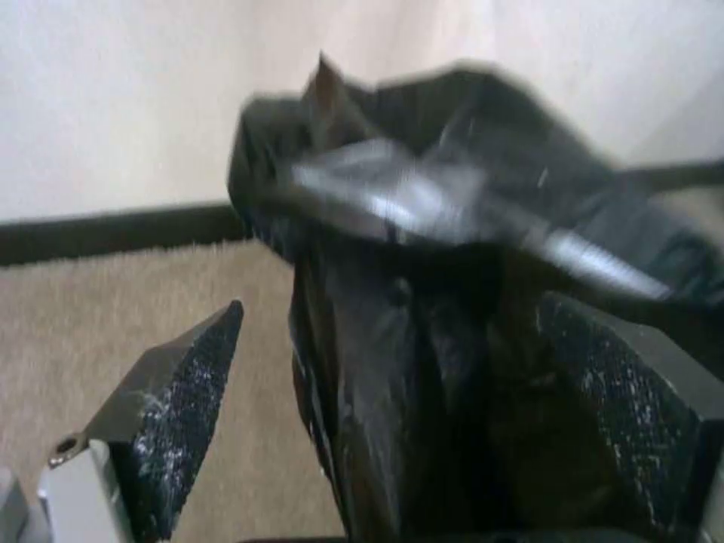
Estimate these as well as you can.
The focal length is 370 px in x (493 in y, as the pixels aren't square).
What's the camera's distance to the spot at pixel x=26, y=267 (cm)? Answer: Maybe 47.0 centimetres.
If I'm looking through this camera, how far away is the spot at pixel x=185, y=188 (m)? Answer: It's 0.483 metres away.
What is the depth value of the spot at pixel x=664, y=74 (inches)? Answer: About 23.0 inches.
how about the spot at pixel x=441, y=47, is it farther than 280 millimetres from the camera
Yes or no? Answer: yes
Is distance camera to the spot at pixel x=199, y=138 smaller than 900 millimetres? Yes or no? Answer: yes
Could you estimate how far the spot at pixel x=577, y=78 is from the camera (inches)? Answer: It's roughly 21.3 inches from the lens.
